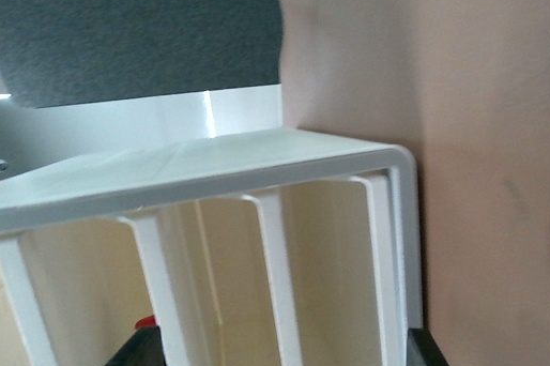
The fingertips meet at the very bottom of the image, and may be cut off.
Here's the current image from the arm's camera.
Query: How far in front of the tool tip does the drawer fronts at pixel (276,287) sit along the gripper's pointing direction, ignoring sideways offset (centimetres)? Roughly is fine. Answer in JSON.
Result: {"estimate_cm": 8}
